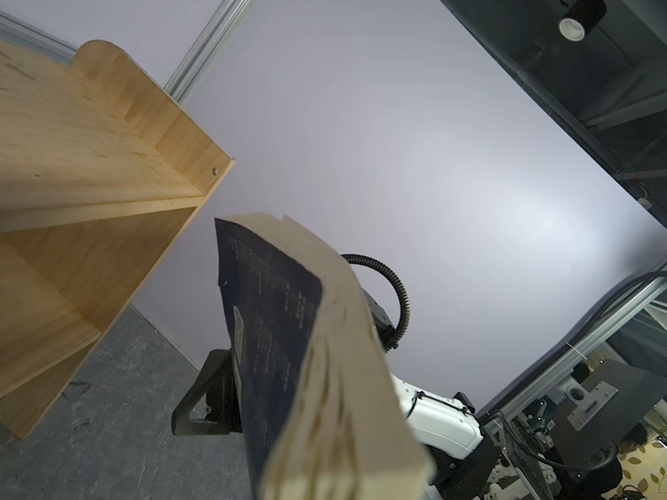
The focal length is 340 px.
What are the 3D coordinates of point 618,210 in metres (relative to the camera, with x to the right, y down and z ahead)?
(0.609, -0.079, 0.747)

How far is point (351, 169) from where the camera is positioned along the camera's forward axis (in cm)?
78.1

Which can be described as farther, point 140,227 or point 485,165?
point 485,165

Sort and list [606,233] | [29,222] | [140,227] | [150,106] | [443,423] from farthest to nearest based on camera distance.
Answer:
[606,233] → [443,423] → [140,227] → [150,106] → [29,222]

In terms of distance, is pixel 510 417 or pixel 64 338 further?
pixel 510 417

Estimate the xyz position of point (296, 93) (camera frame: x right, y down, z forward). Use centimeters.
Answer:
(-8.6, -33.1, 76.7)

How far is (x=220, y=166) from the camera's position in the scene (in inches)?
14.60

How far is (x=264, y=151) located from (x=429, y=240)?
431mm

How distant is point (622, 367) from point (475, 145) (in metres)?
0.536

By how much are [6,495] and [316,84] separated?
0.816 meters

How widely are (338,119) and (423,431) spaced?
60.2 cm

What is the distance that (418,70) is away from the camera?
74.1 centimetres

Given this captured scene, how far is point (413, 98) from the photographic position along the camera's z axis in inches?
29.52

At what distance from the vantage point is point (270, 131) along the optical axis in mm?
783

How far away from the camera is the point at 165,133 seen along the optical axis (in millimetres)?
369

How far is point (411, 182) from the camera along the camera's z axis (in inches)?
30.50

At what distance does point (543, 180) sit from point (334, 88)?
49.3 centimetres

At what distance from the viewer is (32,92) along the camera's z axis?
26.6 cm

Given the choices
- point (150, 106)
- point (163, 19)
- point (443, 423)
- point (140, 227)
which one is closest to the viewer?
point (150, 106)

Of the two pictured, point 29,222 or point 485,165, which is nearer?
point 29,222

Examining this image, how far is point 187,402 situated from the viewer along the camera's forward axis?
241mm

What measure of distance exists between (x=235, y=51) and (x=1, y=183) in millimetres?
710

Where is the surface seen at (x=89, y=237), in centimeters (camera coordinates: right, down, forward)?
(-29.5, -1.4, 39.7)
